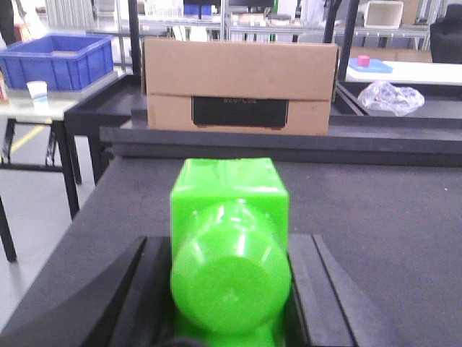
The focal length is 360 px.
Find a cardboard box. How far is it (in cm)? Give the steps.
Pixel: (240, 87)
Edge pixels: (145, 83), (333, 90)
Size in pixels = √((333 - 145)² + (90 - 83)²) = 188 px
True size ≈ 45.1 cm
Distance = focal length × true size / size in pixels = 360 × 45.1 / 188 = 86.4 cm
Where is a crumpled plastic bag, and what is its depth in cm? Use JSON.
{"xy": [390, 97], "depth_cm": 160.1}
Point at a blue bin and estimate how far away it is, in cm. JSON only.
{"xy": [58, 58], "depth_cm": 136.9}
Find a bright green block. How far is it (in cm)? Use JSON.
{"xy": [229, 203], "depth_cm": 9.5}
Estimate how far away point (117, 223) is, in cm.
68.0
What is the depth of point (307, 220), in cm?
70.3
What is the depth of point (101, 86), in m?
1.590
